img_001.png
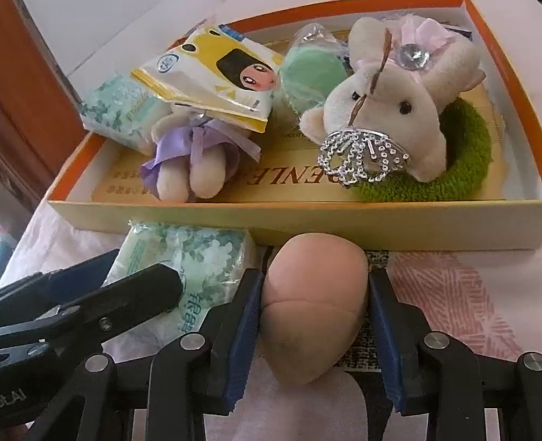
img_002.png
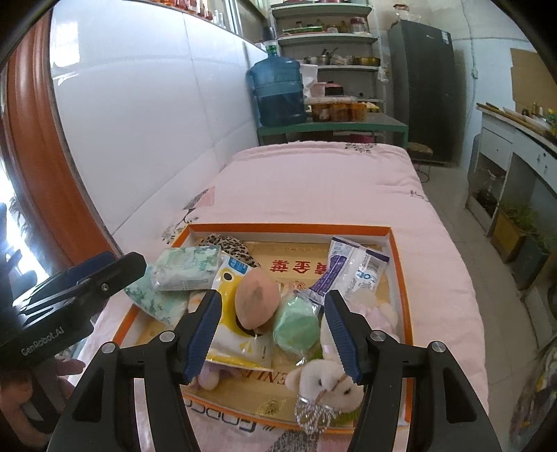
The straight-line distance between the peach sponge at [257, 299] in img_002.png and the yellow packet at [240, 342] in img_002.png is 44 millimetres.
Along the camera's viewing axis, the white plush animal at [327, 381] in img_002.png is 112 millimetres out.
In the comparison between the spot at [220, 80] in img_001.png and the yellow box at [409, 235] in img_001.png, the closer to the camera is the yellow box at [409, 235] in img_001.png.
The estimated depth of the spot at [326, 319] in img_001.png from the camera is 101 millimetres.
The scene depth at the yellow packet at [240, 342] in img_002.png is 170 millimetres.
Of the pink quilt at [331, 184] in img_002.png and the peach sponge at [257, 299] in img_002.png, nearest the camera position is the peach sponge.
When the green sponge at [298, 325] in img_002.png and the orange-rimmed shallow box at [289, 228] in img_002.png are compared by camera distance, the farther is the orange-rimmed shallow box.
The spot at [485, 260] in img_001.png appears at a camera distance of 113 millimetres.
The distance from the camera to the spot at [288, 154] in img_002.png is 584 millimetres.
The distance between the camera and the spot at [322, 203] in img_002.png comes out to 375 millimetres.
